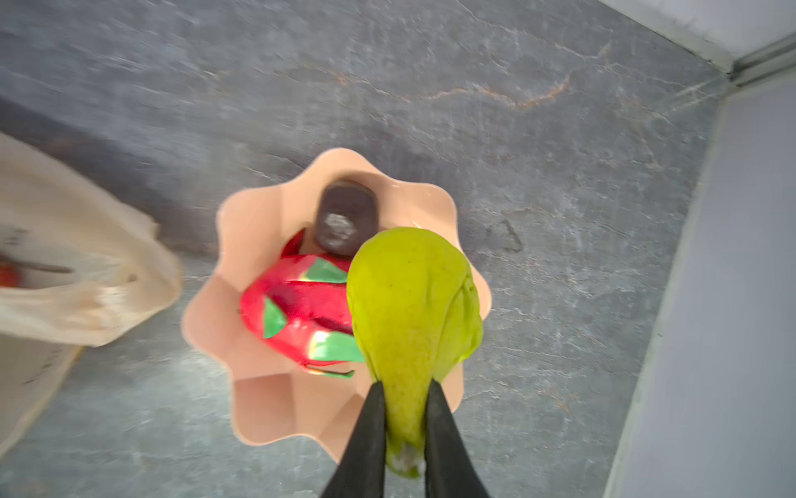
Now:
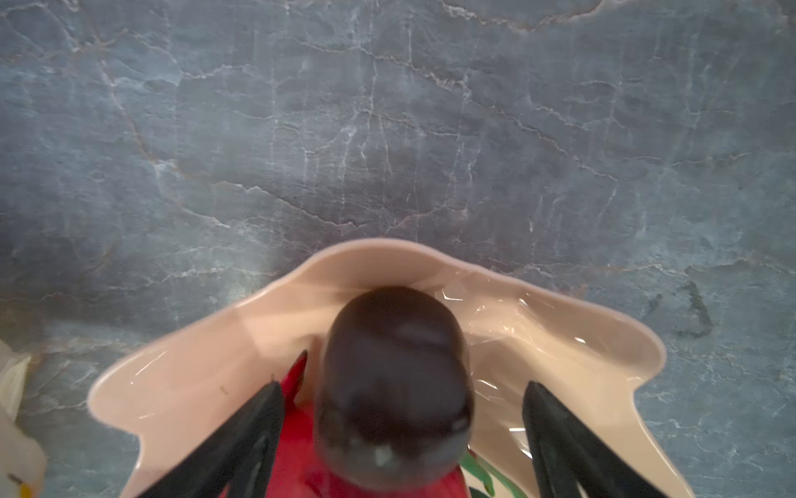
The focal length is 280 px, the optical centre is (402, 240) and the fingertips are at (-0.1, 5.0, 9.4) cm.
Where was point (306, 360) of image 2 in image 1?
[305, 231]
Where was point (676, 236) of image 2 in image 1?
[492, 194]
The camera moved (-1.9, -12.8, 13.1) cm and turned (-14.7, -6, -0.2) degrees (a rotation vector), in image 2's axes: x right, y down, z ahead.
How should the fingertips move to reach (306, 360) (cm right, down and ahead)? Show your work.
Match in image 1: (305, 231)
Lens distortion: small
Without the rotation = (305, 231) rotated by (14.7, 6, 0.2) degrees = (334, 158)
Shift in y = 158 - 360 = -202 px
Pixels from centre = 158 - 240 = -82 px
Depth = (focal length * move down - pixels from centre * move ahead) / shift = (280 * (-12.8) - (-82) * 13.1) / (-202) = (-3584 - (-1074.2)) / (-202) = -2509.8 / (-202) = 12.4 cm
Right of the camera ~ -4.2 cm
Down from the camera ~ 5.0 cm
Offset = (right, down, depth) - fingertips = (-4.2, 5.0, 12.4) - (-0.1, 5.0, 9.4) = (-4.1, 0.0, 3.0) cm
Would the fingertips close on that exact spot? no
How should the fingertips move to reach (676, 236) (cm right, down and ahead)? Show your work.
Match in image 1: (492, 194)
Lens distortion: small
Without the rotation = (492, 194) rotated by (14.7, 6, 0.2) degrees = (535, 112)
Shift in x = 535 - 676 = -141 px
Pixels from centre = 535 - 402 = 133 px
Depth = (focal length * move right - pixels from centre * move ahead) / shift = (280 * (-1.9) - 133 * 13.1) / (-141) = (-532 - 1742.3) / (-141) = -2274.3 / (-141) = 16.1 cm
Right of the camera = (x - centre x) * depth / focal length = (676 - 402) * 16.1 / 280 = 15.8 cm
Down from the camera = (y - centre y) * depth / focal length = (236 - 240) * 16.1 / 280 = -0.2 cm
Offset = (right, down, depth) - fingertips = (15.8, -0.2, 16.1) - (-0.1, 5.0, 9.4) = (15.9, -5.2, 6.7) cm
Would the fingertips close on that exact spot? no
